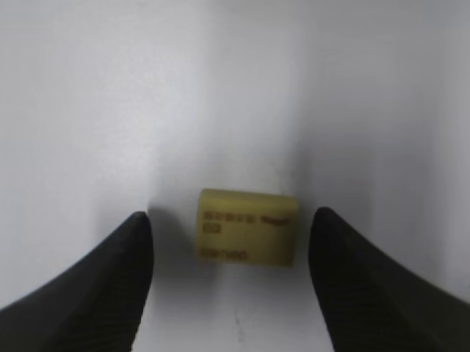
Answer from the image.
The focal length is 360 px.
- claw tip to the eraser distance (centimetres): 1.3
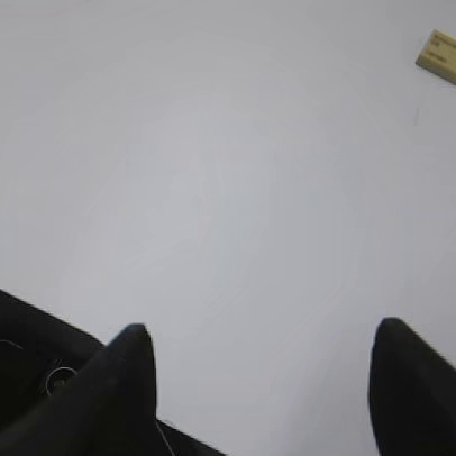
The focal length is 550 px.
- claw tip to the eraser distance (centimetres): 28.8
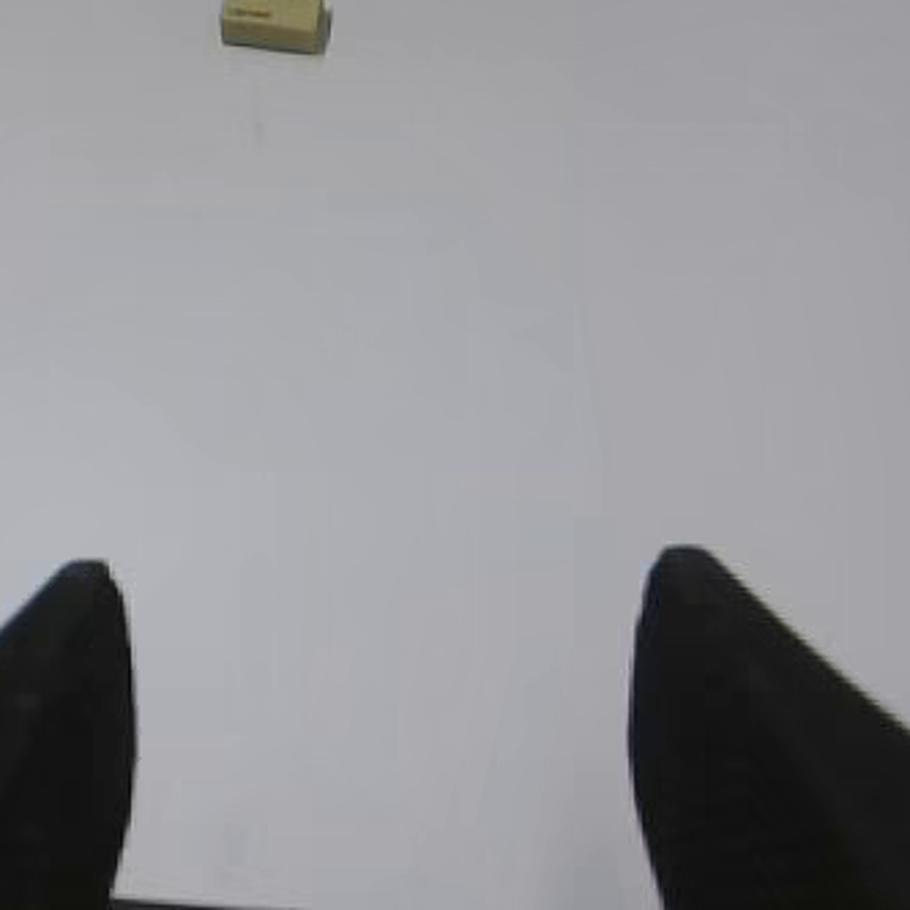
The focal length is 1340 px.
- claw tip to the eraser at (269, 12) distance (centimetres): 34.8
